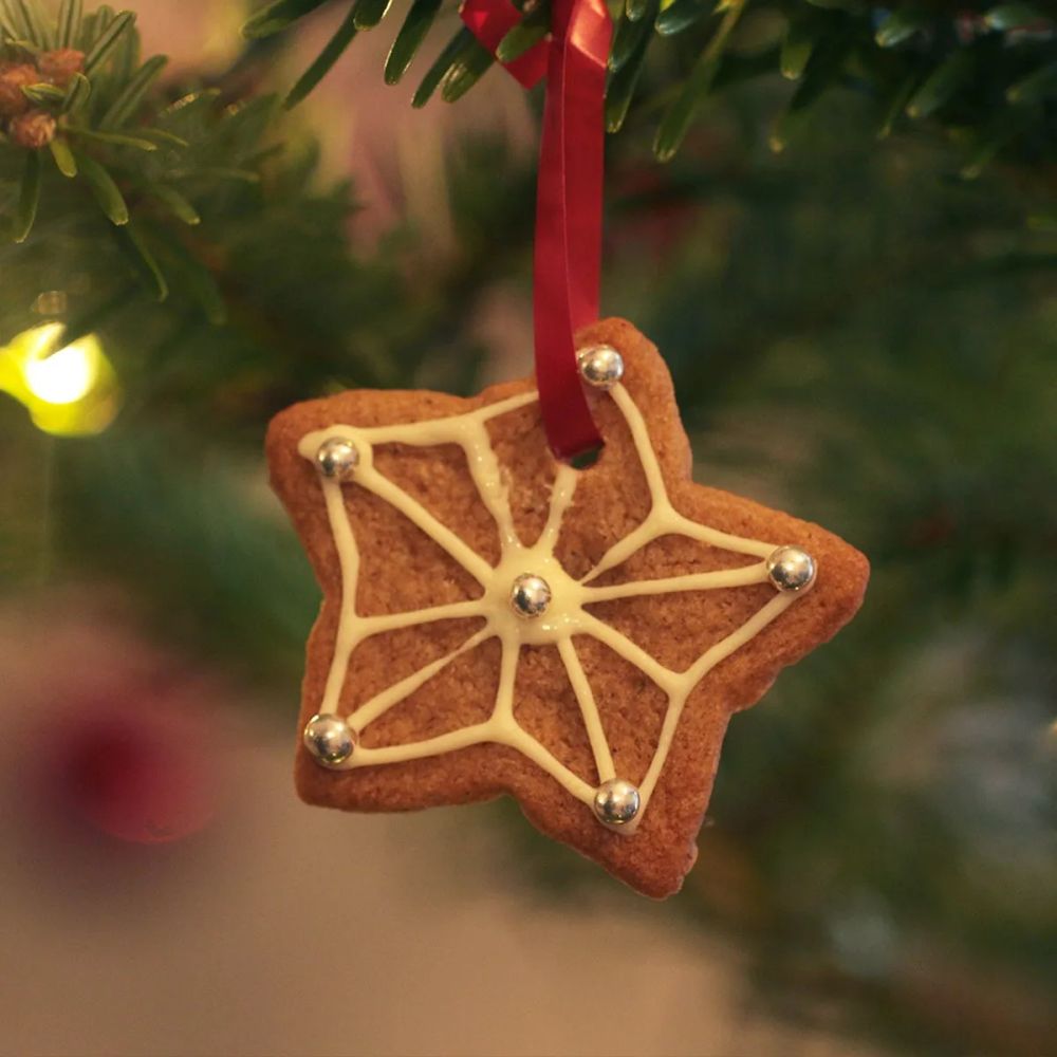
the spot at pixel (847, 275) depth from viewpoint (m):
0.222
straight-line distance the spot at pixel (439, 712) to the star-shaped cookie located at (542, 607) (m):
0.017
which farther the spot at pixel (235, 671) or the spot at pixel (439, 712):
spot at pixel (235, 671)
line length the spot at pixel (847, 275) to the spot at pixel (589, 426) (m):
0.053
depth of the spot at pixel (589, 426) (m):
0.188
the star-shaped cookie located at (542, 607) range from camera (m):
0.184
